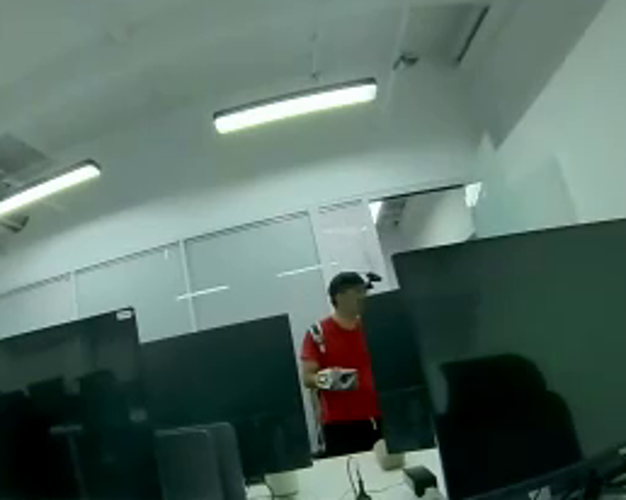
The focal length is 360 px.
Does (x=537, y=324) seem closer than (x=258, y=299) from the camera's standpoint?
Yes

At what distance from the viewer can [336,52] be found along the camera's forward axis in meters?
3.209

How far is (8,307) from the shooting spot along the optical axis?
3013 millimetres

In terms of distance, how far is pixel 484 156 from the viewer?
2.782 metres

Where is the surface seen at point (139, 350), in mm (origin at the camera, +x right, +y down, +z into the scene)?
(-241, 134, 461)

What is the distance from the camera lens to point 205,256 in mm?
3080

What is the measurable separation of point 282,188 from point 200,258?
3.060 feet

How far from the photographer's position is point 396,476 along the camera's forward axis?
822 mm

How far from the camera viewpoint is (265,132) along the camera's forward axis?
11.162 feet

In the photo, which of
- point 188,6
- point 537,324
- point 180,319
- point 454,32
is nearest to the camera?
point 537,324

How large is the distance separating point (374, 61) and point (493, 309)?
11.335ft

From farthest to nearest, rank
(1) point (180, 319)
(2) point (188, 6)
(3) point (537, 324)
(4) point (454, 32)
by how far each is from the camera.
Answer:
(4) point (454, 32), (1) point (180, 319), (2) point (188, 6), (3) point (537, 324)

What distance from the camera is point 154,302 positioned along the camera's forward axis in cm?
296.8

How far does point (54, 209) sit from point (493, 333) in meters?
4.038

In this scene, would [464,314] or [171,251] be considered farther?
[171,251]

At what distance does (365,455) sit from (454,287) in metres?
0.822

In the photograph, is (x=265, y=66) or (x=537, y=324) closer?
(x=537, y=324)

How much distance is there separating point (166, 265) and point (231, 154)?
1170 millimetres

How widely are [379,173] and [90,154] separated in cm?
281.1

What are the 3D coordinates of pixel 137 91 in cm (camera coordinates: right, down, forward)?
(-145.9, -143.9, 297.3)

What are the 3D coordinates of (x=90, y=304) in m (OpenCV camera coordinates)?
(-2.029, 0.430, 2.982)

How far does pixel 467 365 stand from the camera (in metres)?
0.467

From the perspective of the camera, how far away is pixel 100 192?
329.3 cm
